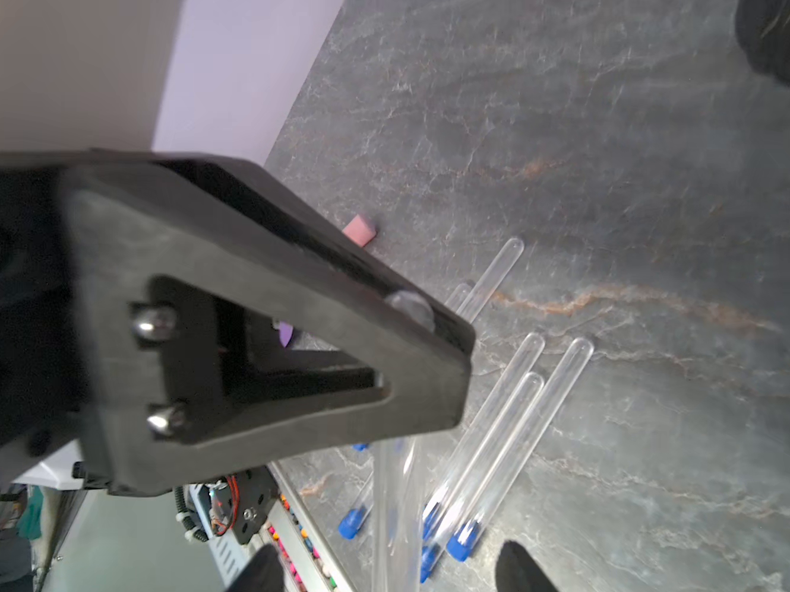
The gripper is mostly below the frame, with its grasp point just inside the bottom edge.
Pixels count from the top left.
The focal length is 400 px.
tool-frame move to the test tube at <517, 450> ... right by 0.09m; down by 0.09m; forward by 0.15m
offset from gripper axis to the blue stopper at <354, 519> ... left by 0.03m; down by 0.18m
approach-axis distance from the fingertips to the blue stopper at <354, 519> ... 0.17m
